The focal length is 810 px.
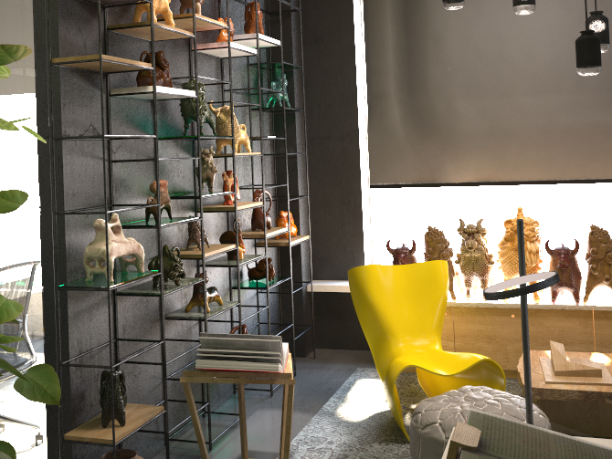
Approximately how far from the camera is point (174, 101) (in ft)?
15.5

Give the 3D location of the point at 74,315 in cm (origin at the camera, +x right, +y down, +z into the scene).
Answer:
(-107, 40, 376)

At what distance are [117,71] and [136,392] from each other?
1.68 m

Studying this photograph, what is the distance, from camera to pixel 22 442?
352 cm

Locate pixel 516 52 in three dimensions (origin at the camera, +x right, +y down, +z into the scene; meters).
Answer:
(1.60, -1.34, 6.09)

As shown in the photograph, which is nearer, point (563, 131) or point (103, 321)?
point (103, 321)

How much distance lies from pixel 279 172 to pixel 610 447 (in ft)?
15.2

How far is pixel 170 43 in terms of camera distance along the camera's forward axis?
466 centimetres

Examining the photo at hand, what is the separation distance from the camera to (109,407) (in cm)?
375

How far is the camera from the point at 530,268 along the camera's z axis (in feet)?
18.4

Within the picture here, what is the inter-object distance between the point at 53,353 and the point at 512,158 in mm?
3826

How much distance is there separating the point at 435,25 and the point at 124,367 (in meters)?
3.61

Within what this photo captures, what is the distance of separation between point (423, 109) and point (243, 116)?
1.48 meters

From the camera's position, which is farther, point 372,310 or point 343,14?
point 343,14

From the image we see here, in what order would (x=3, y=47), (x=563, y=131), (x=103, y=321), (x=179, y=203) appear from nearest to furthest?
(x=3, y=47), (x=103, y=321), (x=179, y=203), (x=563, y=131)

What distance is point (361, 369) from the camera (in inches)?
241

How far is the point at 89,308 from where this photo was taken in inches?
153

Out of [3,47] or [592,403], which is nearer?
[3,47]

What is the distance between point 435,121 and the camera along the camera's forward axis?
6.29 m

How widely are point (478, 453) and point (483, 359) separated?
116 inches

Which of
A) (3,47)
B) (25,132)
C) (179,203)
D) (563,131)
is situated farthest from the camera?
(563,131)

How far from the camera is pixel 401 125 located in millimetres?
6399

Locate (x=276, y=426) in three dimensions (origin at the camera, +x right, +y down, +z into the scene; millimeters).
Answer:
(-181, 1157, 4958)
